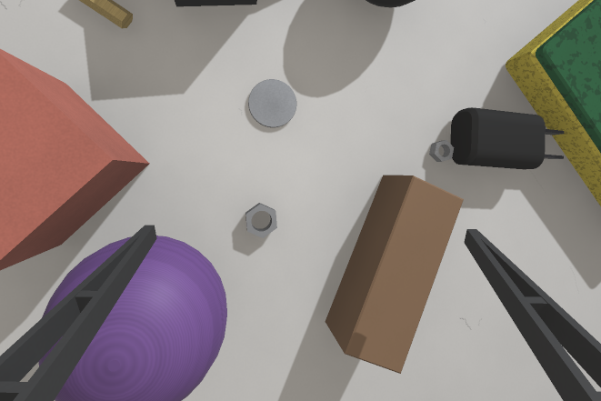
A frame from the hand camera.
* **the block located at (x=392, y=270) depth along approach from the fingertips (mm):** 16
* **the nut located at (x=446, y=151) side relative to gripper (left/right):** right
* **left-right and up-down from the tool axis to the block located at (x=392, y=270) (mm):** 32 to the right / 29 down
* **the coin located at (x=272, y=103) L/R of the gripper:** left
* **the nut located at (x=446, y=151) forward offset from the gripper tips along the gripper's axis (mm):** 70
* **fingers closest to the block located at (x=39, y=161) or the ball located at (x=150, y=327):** ball
